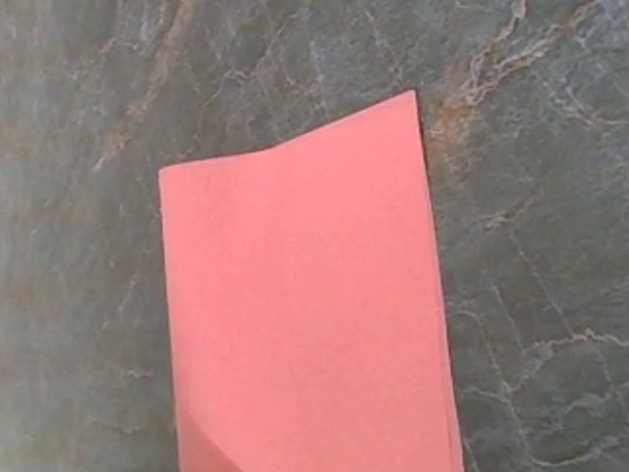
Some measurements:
What's the distance from my viewpoint to the surface at column 71, row 390 in cm? 35.0 centimetres
Where along the depth axis is the surface at column 130, row 185, counting from the camera in cm? 27.1 centimetres
The surface at column 116, row 294 — depth in cm? 29.1 centimetres
Which one is more distant from the lens: the surface at column 226, row 257 or the surface at column 461, row 55? the surface at column 226, row 257
distance from the surface at column 486, row 337 to the surface at column 71, row 390 in cm? 25.9 centimetres
Is the surface at column 124, row 69 or the surface at column 486, row 337 the nearer one? the surface at column 486, row 337
Judging from the image, how far is the surface at column 116, row 294 from the surface at column 461, row 55 in cm? 18.8 centimetres
